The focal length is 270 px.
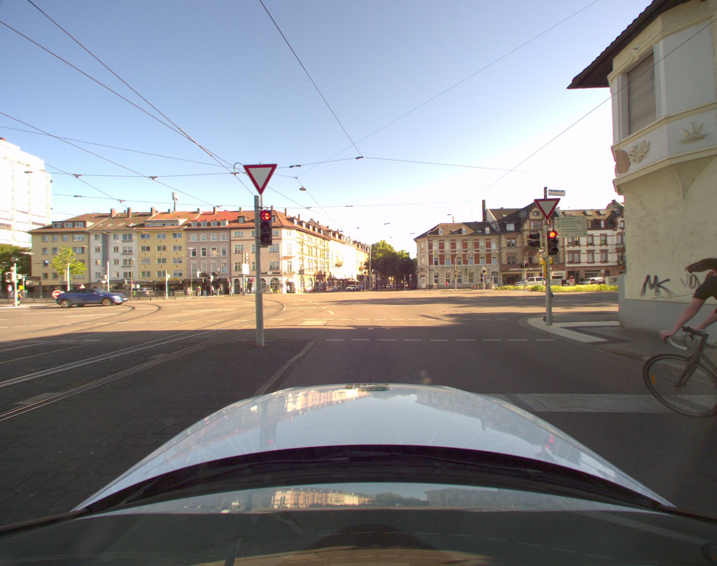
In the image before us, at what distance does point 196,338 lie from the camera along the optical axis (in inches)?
290

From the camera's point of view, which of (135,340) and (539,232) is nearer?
(135,340)

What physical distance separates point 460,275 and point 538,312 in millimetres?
46810

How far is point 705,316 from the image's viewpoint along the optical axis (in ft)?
9.61

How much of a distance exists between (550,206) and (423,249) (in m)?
56.2

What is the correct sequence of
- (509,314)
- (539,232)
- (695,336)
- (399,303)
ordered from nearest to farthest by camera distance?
(695,336), (539,232), (509,314), (399,303)

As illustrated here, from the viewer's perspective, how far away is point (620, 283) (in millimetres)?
7731

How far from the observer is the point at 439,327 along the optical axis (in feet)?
28.8

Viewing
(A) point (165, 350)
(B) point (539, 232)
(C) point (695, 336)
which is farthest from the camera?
(B) point (539, 232)

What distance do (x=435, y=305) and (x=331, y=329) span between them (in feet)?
32.6

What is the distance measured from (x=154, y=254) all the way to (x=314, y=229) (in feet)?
119

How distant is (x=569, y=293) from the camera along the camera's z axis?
25097mm

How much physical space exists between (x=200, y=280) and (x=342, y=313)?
55341 mm

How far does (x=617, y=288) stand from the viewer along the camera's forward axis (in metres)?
7.75

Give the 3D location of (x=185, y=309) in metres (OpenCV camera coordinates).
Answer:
(-11.34, 1.76, 17.07)

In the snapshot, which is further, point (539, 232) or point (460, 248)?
point (460, 248)

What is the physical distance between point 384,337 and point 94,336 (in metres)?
8.57

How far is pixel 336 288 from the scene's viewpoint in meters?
68.5

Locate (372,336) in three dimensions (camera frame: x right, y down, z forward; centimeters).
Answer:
(24, 150, 737)

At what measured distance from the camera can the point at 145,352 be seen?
5824mm

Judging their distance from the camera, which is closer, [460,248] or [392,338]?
[392,338]

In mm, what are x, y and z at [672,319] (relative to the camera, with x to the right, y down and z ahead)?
(3390, 412, 2943)

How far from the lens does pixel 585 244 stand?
5693 centimetres
